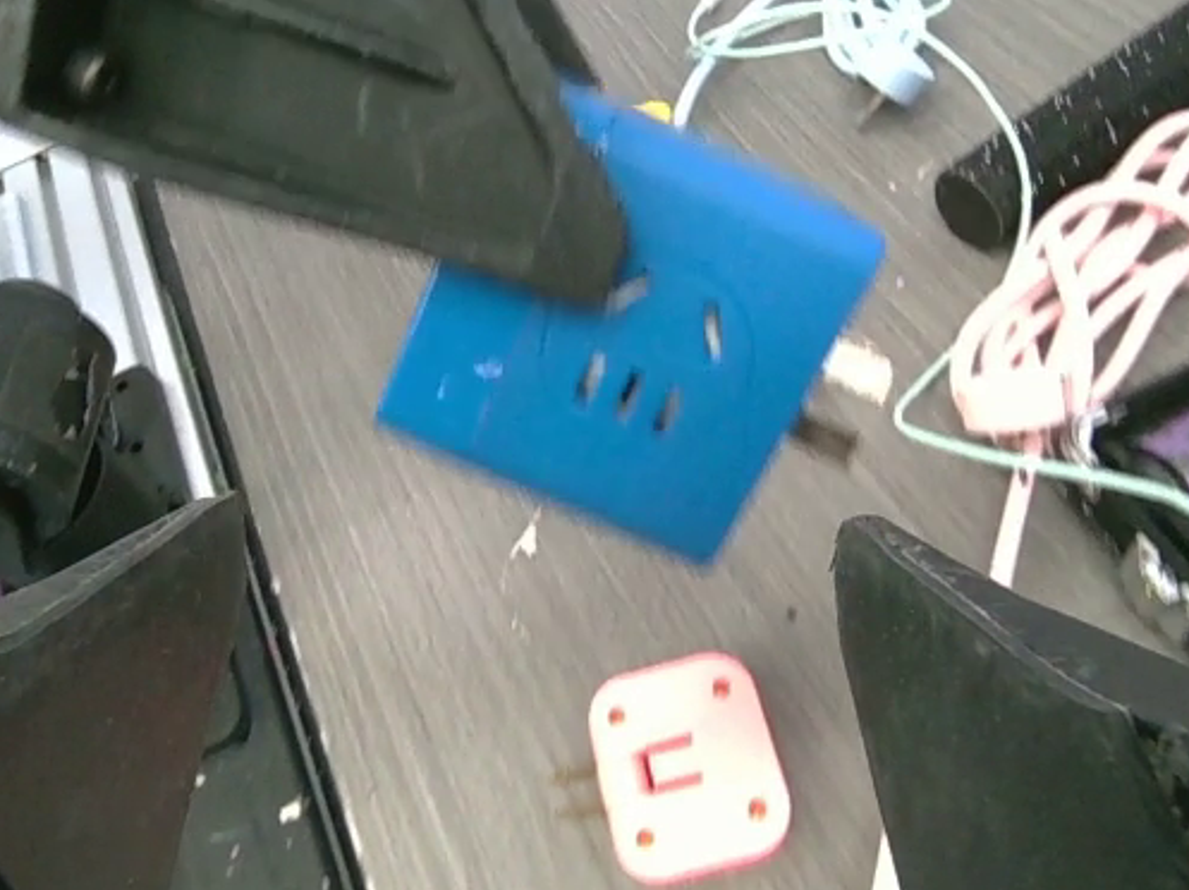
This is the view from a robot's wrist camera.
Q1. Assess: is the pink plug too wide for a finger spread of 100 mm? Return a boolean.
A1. False

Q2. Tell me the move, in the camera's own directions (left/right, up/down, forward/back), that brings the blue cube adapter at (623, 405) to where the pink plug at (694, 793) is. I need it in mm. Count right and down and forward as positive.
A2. [+33, +120, +168]

